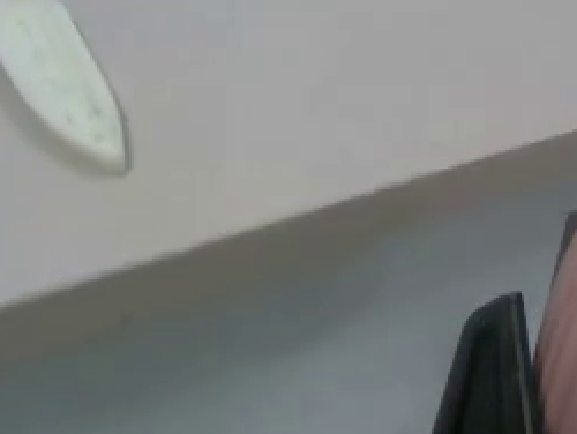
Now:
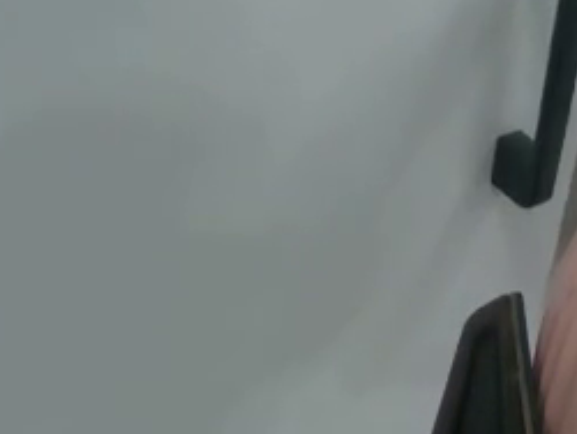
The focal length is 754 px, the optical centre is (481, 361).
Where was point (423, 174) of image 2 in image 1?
[393, 412]
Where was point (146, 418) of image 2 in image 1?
out of view
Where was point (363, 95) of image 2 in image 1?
[355, 390]
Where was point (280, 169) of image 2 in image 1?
[305, 431]
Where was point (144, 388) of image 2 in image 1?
out of view
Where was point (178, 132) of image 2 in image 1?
[250, 430]
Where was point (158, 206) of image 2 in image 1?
out of view
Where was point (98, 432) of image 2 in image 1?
out of view
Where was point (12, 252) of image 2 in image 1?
out of view
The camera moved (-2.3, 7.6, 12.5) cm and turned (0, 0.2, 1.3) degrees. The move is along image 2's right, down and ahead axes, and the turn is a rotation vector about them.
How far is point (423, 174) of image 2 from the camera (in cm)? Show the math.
Same point in image 1: (393, 412)
Lens distortion: small
Without the rotation = (393, 412) rotated by (0, -0.2, -1.3) degrees = (392, 414)
Parallax in y = 414 - 174 = 240 px
Pixels from centre = 414 - 361 = 53 px
Depth = (focal length · move down - pixels from centre · move ahead) / parallax = (754 · 7.6 - 53 · 12.5) / 240 = (5730.4 - 662.5) / 240 = 5067.9 / 240 = 21.1 cm
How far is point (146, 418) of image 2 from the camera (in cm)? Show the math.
Same point in image 1: out of view, so can't triangulate
Depth by eye ≈ 21.7 cm
